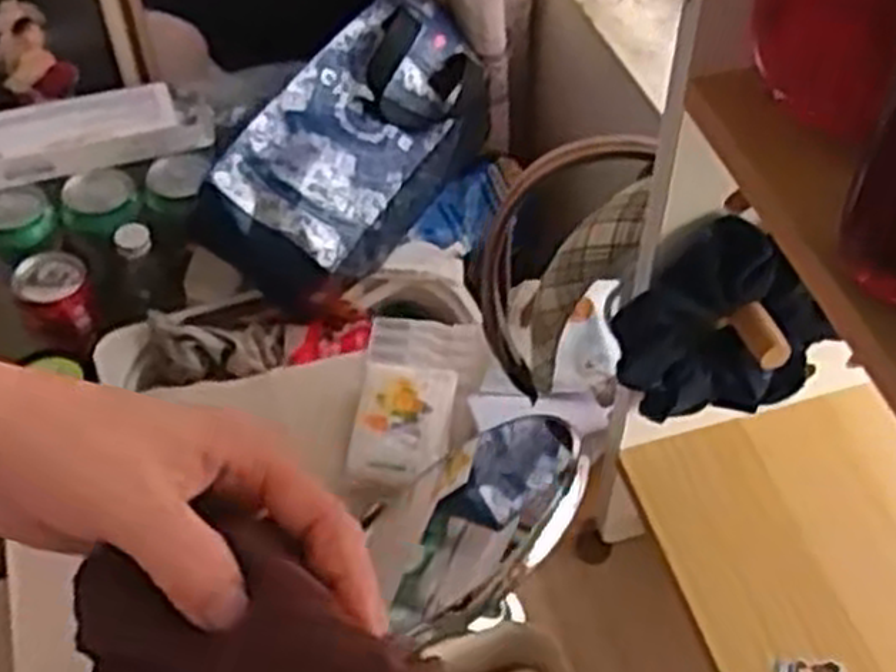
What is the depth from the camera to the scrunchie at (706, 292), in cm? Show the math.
Opposite edges: (618, 382), (791, 264)
Actual size across the view ~ 8.9 cm
Size in pixels = sqrt((791 - 618)**2 + (382 - 264)**2) = 209 px
Focal length ~ 1080 px
Distance from the camera = focal length * actual size / size in pixels = 1080 * 8.9 / 209 = 46.0 cm
